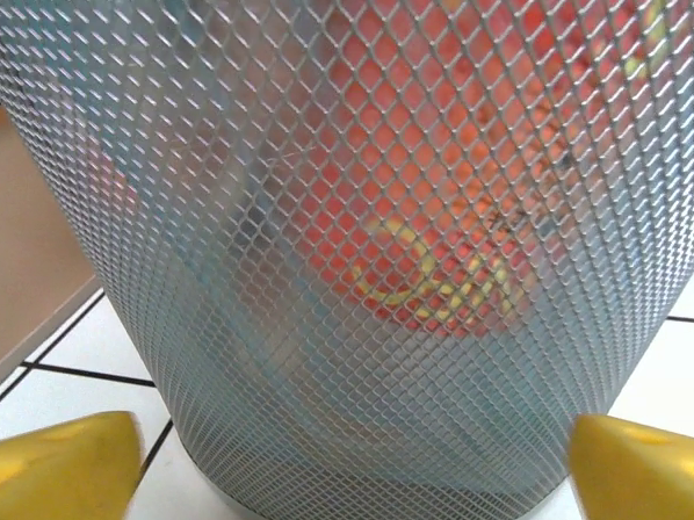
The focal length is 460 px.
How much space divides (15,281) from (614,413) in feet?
1.301

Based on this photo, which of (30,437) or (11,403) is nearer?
(30,437)

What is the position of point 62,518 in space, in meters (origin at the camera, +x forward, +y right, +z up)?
(0.070, -0.045, -0.040)

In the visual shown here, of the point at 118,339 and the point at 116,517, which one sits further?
the point at 118,339

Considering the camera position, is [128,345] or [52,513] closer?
[52,513]

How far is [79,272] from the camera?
390 millimetres

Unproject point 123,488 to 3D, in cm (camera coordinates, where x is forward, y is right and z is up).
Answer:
(8.8, -4.4, -4.5)

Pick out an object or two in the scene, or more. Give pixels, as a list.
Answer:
- mesh wall (361, 221)

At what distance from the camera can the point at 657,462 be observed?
6.9 centimetres

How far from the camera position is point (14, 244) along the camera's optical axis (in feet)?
1.103

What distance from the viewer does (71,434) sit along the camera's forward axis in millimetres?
79

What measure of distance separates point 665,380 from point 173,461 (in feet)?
0.808

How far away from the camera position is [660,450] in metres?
0.072

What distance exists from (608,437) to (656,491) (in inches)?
0.50

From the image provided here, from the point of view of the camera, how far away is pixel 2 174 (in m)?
0.327

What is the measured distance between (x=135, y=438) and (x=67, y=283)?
34.0cm

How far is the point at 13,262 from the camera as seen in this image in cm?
33.5

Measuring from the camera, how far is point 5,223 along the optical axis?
329 millimetres
